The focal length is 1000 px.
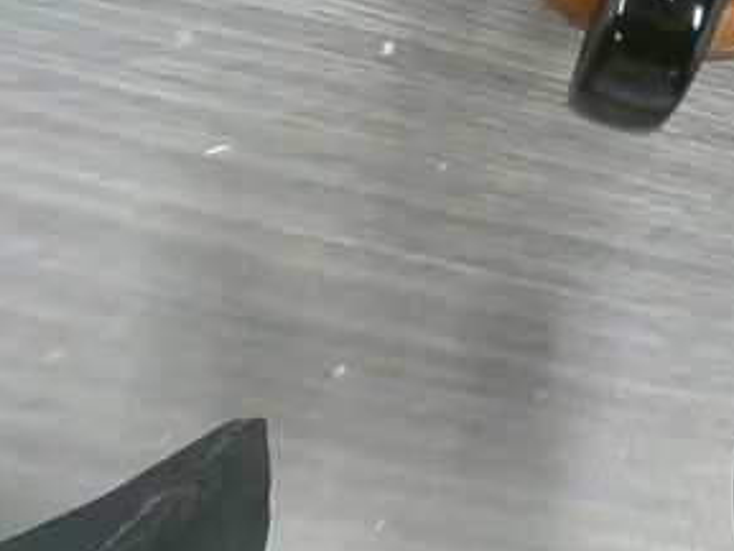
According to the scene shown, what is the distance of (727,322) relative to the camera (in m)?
0.21

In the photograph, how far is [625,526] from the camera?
21.8cm

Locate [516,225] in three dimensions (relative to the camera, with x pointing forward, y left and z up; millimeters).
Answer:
(218, -33, 11)

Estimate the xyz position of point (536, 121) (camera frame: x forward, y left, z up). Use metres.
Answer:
(0.218, -0.037, 0.034)

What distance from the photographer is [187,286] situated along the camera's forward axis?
0.22m

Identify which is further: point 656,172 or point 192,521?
point 656,172

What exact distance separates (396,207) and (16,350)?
3.44 inches

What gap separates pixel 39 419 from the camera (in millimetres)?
227

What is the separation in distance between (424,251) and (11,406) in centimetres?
9.5

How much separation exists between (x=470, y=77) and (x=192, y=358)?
0.09 meters

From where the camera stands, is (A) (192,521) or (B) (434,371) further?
(B) (434,371)

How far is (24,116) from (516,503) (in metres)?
0.14

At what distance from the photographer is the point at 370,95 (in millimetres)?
221

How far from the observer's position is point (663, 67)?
0.441 feet

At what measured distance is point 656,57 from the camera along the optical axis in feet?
0.44

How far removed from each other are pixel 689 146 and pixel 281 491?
0.386 ft

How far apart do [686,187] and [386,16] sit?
75 millimetres

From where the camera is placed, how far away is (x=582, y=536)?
0.22m

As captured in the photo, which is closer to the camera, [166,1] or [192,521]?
[192,521]

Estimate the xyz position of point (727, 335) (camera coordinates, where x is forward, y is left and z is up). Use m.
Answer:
(0.215, -0.080, -0.013)

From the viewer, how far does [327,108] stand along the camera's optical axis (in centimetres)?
22.1
